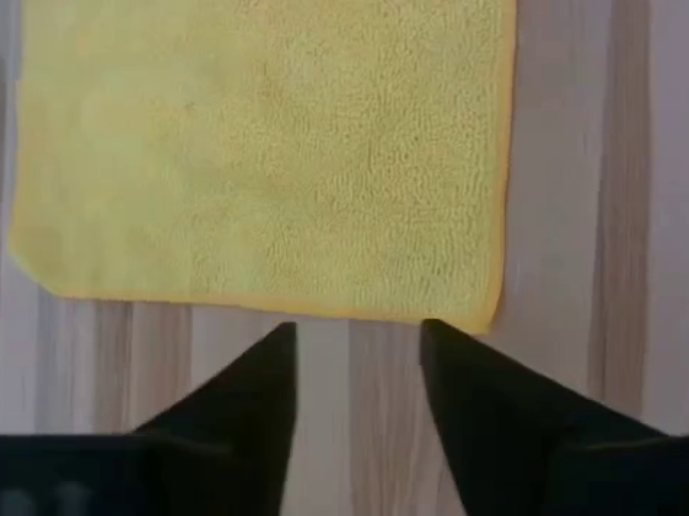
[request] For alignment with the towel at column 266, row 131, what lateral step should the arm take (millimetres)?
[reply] Left: 32 mm
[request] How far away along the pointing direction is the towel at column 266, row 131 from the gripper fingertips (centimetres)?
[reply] Approximately 12.4 cm
